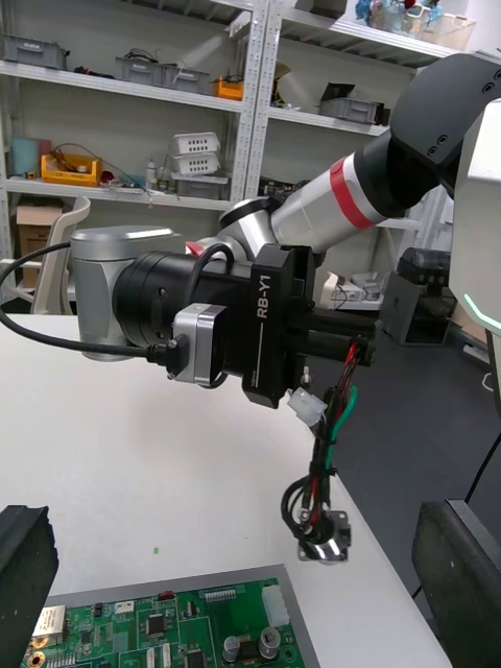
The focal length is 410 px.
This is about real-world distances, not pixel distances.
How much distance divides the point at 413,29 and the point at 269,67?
3.284ft

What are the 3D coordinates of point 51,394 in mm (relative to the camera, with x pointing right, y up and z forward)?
(-349, -111, 729)

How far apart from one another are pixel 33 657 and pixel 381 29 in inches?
130.75

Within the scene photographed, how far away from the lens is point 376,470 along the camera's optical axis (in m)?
1.878

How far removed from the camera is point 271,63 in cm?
256.4

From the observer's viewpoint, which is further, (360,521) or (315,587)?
(360,521)

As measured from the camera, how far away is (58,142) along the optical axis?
106.38 inches

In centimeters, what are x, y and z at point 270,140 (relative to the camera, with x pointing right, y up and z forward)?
(17.8, 143.2, 303.7)

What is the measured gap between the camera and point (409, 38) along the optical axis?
2.623 m

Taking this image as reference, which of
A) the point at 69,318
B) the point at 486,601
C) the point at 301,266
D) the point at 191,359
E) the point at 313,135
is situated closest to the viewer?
the point at 486,601

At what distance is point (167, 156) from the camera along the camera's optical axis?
2.774m

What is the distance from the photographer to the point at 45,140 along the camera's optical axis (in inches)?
103.21

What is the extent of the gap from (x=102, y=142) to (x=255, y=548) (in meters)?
2.922

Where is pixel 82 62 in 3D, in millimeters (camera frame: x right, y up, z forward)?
(-1031, 1703, 2548)

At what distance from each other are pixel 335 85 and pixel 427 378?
2206 mm

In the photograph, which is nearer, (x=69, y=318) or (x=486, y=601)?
(x=486, y=601)

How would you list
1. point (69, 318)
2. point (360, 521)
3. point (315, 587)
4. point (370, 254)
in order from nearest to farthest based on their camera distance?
1. point (315, 587)
2. point (360, 521)
3. point (69, 318)
4. point (370, 254)

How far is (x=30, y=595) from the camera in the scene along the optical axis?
9.1 cm

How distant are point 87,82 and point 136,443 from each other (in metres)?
2.370

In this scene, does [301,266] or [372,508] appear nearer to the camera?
[301,266]

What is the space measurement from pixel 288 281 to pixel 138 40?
304.4 centimetres

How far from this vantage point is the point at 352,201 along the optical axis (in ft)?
1.564

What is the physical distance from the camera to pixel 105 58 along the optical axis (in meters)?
2.578
